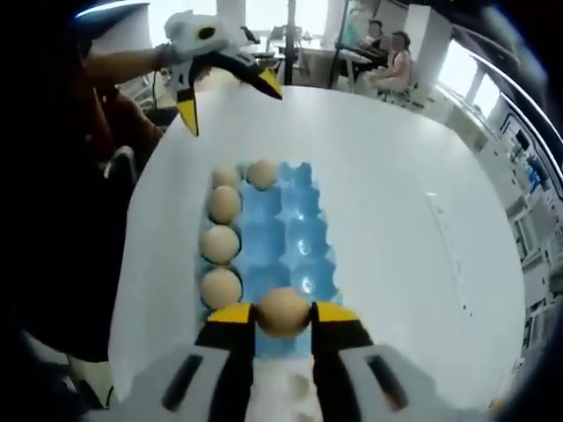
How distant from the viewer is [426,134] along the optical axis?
444 millimetres

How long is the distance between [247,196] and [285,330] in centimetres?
16.4

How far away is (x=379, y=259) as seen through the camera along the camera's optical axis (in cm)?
22.0

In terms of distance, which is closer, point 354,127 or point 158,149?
point 158,149

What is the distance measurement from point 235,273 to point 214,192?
93mm

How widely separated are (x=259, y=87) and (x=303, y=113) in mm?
213

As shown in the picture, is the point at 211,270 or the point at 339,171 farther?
the point at 339,171

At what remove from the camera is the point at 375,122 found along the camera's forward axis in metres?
0.414

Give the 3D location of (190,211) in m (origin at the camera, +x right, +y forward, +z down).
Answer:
(-0.133, 0.242, -0.007)

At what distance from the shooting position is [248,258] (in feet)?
0.593

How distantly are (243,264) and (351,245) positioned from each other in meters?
0.140

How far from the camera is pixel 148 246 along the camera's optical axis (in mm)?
209

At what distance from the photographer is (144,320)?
0.515 feet

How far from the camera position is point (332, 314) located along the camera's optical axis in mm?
87

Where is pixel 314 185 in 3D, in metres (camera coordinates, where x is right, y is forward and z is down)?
(0.040, 0.235, -0.040)

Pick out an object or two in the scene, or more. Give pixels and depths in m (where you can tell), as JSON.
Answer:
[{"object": "white tray", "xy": [295, 384]}, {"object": "tan egg", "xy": [282, 311], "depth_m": 0.096}, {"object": "blue egg tray", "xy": [303, 242], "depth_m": 0.206}]

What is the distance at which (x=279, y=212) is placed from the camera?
0.699 ft

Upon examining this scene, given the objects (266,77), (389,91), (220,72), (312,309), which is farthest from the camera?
(220,72)
